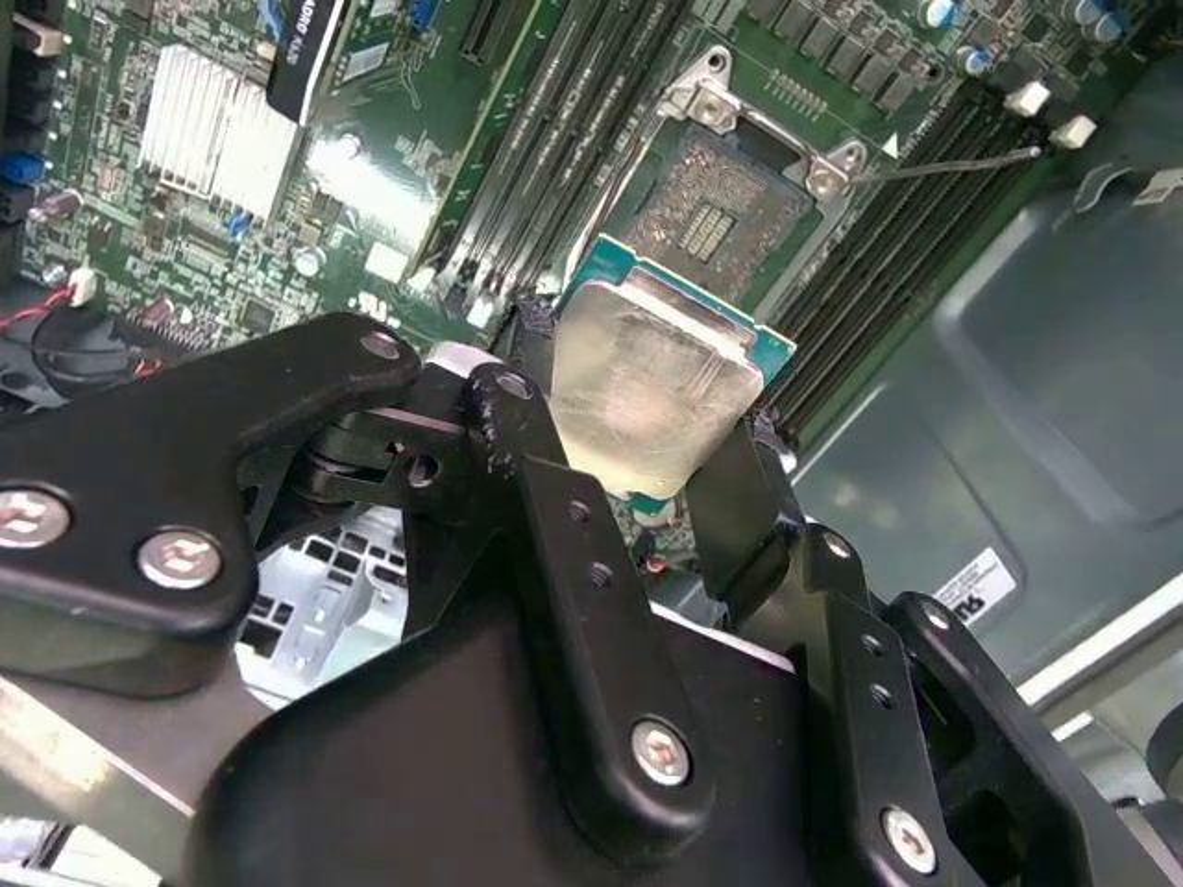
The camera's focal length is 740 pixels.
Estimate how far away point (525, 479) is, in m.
0.089
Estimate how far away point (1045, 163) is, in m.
0.244
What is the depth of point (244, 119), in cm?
23.4
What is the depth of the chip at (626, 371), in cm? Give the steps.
Physical size ≈ 4.1 cm
Endpoints: (554, 329), (728, 432)
Size in the image = √((728 - 554)² + (432 - 329)²) = 202 px
Distance = focal length × physical size / size in the image = 740 × 4.1 / 202 = 15.0 cm
